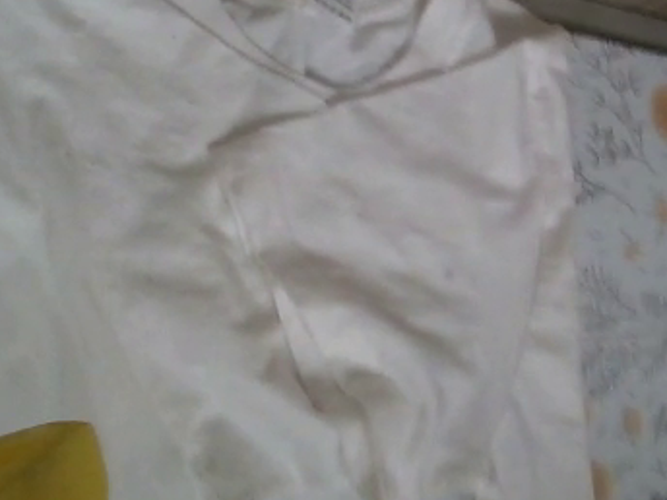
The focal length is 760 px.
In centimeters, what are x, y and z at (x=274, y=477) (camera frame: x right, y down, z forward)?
(-2.4, 9.6, 33.3)

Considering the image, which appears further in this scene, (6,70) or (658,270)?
(658,270)

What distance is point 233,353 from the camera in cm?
32.9

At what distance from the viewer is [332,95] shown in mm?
362

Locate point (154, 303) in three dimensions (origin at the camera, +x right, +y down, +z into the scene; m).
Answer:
(-0.072, 0.021, 0.317)

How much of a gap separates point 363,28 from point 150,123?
0.121 metres

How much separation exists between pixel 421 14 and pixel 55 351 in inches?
9.31

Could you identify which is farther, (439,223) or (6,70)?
(439,223)

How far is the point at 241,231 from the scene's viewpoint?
336 mm

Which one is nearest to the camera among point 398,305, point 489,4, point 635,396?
point 398,305

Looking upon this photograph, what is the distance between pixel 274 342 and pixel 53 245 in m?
0.100

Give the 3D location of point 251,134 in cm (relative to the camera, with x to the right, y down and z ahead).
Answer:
(-3.7, -5.2, 34.1)

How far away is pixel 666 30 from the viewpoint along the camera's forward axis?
50.1 centimetres

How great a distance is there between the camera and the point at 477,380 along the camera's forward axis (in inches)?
15.09

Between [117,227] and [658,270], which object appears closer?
[117,227]

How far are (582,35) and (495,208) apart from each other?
152 millimetres

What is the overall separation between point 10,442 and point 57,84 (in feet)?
0.808

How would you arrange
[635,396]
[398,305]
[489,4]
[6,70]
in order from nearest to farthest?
[6,70] → [398,305] → [489,4] → [635,396]

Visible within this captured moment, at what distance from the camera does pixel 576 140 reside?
1.420ft

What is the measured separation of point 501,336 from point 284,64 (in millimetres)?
177

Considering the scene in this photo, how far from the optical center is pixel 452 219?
38.5 cm

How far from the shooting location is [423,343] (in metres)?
0.370

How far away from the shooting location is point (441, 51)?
15.36 inches
